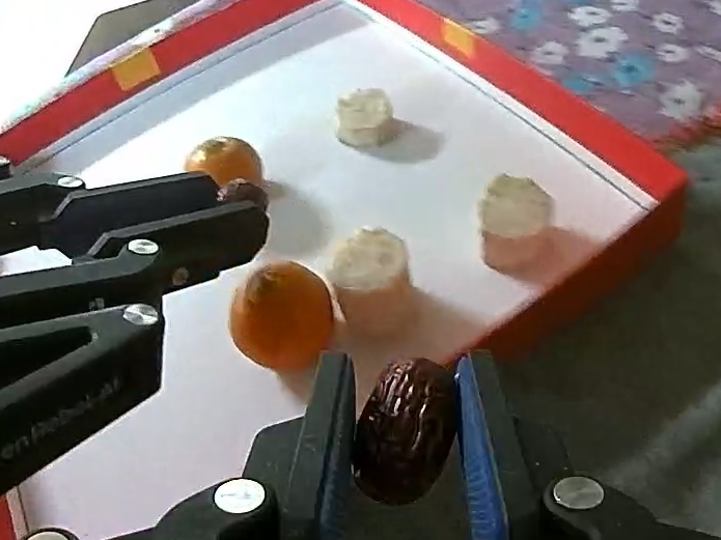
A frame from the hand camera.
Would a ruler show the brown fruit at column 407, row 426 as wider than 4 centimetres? nope
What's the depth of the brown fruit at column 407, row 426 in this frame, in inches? about 4.1 inches
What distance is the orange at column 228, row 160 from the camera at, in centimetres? about 24.6 centimetres
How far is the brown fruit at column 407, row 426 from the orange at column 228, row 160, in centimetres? about 16.6 centimetres
